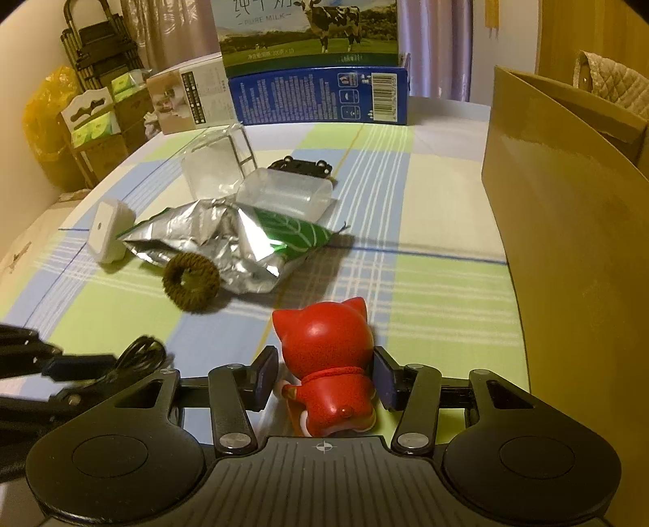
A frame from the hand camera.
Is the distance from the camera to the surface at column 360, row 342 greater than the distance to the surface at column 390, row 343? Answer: no
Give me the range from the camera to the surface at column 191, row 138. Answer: 45.5 cm
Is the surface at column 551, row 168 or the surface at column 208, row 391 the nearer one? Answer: the surface at column 208, row 391
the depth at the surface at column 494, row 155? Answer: 22.6 cm
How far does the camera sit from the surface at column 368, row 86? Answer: 35.8 cm
